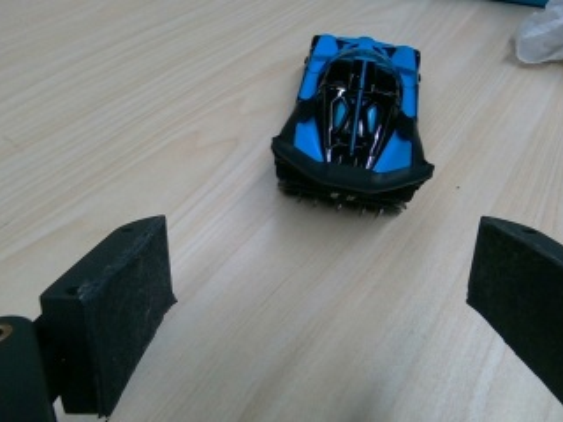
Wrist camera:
**Question:** Could you check if the car near (354, 115) is closer to the camera than 40 cm? True or false?
**Answer:** True.

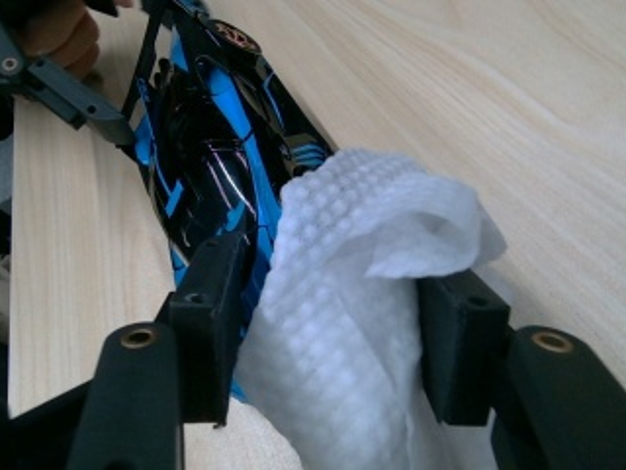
**Question:** Could you check if the white wet wipe near (353, 294) is closer to the camera than 3 cm? True or false?
**Answer:** False.

